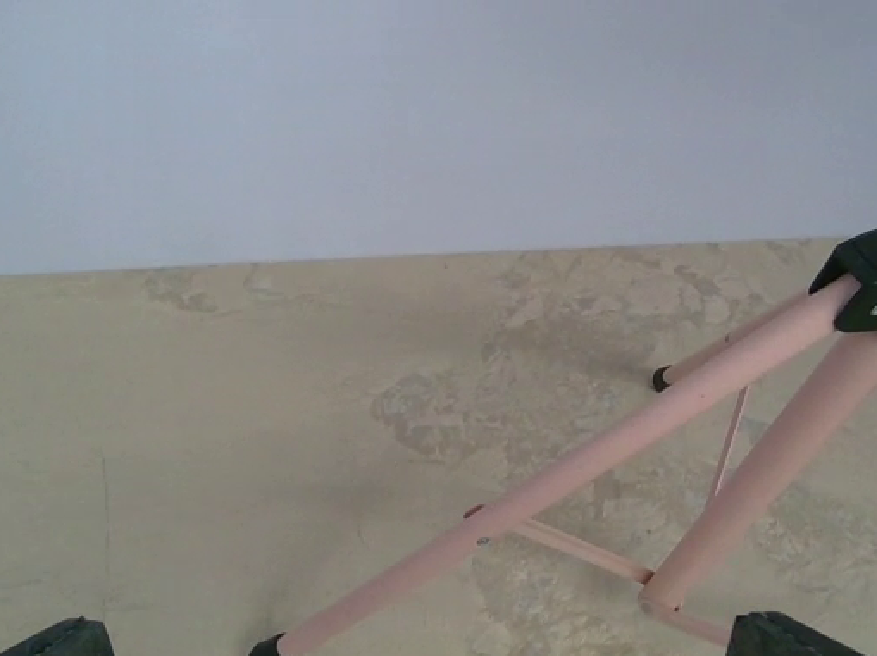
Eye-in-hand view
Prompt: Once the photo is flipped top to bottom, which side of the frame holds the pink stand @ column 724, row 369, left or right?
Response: right

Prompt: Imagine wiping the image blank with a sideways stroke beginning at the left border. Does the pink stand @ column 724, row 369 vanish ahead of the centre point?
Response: no

